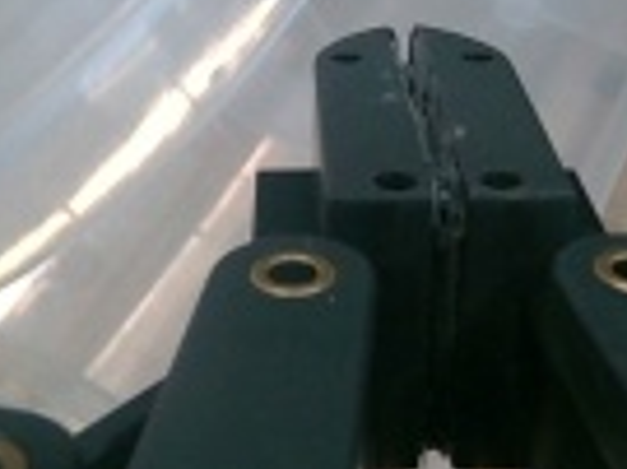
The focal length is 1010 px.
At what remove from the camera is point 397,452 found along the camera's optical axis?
0.092 metres

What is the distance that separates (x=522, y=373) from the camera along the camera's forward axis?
9.0cm

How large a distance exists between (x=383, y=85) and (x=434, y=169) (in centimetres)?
2.5

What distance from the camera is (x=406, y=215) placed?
8.7 cm

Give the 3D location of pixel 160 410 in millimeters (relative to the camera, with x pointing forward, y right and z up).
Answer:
(66, -10, -11)

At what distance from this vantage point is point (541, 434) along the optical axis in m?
0.087

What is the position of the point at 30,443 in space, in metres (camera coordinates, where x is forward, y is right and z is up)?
(0.064, -0.018, -0.013)

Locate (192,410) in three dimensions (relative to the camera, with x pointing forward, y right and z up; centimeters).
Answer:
(6.6, -0.8, -1.1)

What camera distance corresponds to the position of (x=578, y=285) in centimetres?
7.7

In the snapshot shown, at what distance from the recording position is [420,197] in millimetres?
87

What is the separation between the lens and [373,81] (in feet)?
0.390

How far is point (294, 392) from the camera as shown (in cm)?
6.7

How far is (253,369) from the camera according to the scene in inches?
2.72

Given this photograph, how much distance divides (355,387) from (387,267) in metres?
0.023
